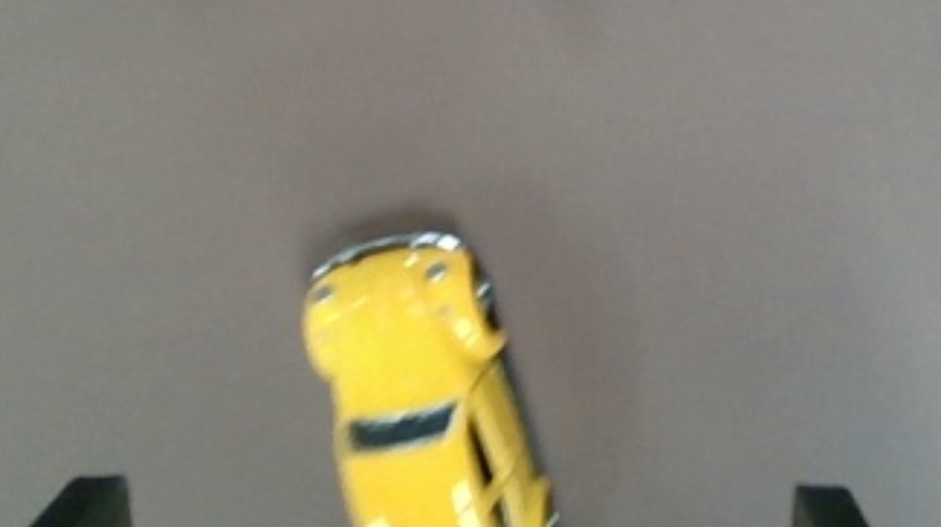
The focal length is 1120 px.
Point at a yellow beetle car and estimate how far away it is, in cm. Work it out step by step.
Position in the image: (444, 485)
Edges: (339, 466), (523, 416)
Size in pixels = √((523 − 339)² + (466 − 416)²) = 191 px
Physical size ≈ 4.9 cm
Depth = focal length × physical size / size in pixels = 1120 × 4.9 / 191 = 28.7 cm
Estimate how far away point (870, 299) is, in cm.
28.3
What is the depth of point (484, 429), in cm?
28.0
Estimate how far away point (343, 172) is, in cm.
29.8
